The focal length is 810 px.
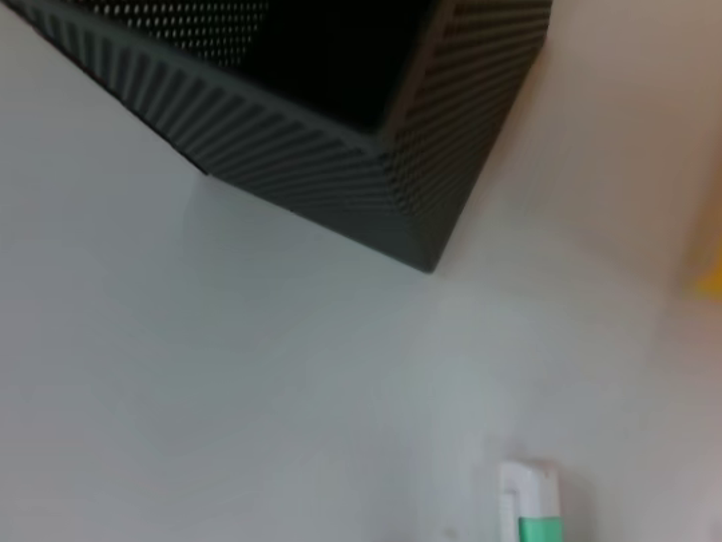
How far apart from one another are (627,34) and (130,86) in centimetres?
13.2

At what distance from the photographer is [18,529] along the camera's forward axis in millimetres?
213

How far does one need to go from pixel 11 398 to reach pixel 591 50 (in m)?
0.180

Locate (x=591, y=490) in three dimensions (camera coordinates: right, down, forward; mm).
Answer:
(55, 52, 195)

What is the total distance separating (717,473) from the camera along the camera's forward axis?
0.628ft

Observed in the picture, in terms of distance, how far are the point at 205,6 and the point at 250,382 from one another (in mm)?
94

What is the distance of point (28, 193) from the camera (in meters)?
0.230

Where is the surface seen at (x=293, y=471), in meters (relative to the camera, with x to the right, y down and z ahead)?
(-0.017, 0.051, 0.205)

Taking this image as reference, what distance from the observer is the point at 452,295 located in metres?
0.208

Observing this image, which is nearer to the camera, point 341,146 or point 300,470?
point 341,146

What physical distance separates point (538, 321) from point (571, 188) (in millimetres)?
35

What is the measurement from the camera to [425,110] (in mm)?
121

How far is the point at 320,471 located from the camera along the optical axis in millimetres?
204

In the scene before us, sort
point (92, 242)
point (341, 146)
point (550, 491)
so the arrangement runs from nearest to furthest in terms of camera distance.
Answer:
point (341, 146), point (550, 491), point (92, 242)

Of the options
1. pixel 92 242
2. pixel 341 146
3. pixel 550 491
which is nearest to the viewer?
pixel 341 146

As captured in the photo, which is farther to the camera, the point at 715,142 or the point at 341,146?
the point at 715,142

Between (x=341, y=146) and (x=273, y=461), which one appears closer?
(x=341, y=146)

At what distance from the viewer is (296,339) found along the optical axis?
0.211 m

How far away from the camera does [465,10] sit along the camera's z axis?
0.118 meters

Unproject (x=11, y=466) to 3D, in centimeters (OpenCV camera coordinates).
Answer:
(-9.3, 5.2, 21.6)

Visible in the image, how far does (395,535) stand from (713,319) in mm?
93

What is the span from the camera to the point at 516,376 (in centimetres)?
20.2

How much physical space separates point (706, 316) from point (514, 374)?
48 mm
